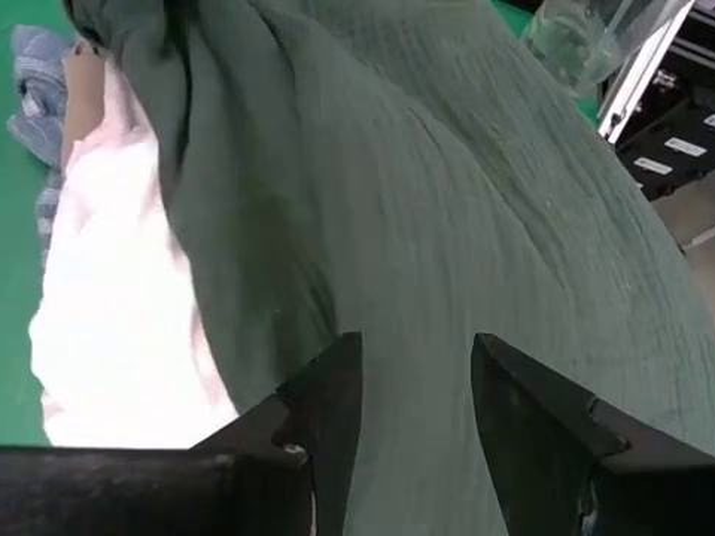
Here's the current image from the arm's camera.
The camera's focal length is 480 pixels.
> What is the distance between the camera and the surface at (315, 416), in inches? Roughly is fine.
3 in
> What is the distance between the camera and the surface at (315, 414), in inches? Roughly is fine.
3 in
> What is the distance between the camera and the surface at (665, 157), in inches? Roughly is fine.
21 in
